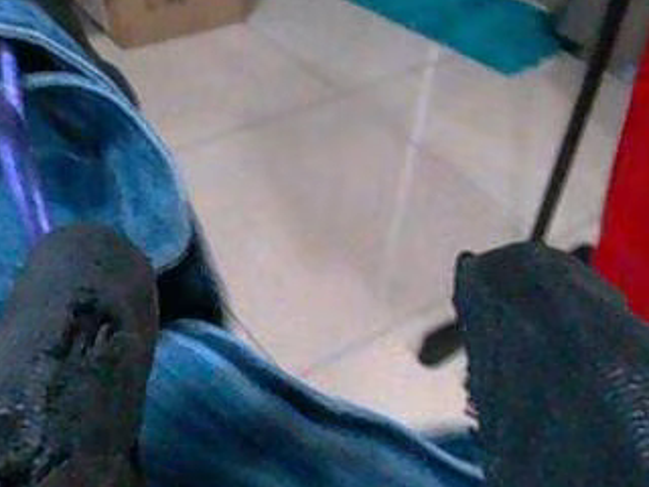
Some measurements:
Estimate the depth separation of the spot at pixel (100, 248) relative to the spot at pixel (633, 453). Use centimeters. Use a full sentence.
The depth offset of the spot at pixel (100, 248) relative to the spot at pixel (633, 453) is 2.0 centimeters.
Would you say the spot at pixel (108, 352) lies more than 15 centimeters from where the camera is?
no
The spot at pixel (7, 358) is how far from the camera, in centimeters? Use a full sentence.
The distance from the camera to the spot at pixel (7, 358) is 6.9 centimeters.
